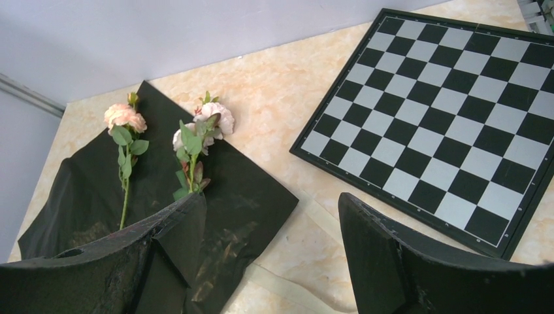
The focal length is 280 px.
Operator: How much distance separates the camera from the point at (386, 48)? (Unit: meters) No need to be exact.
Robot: About 0.48 meters from the camera.
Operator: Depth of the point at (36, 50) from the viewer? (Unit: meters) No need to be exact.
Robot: I'd estimate 0.65 meters.
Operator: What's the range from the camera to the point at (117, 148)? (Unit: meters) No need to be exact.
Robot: 0.67 meters, roughly.
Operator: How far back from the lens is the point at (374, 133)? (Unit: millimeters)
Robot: Looks like 429 millimeters.
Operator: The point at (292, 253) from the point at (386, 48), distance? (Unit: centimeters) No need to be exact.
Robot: Estimated: 37 centimeters.
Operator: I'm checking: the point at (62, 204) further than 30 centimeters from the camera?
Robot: Yes.
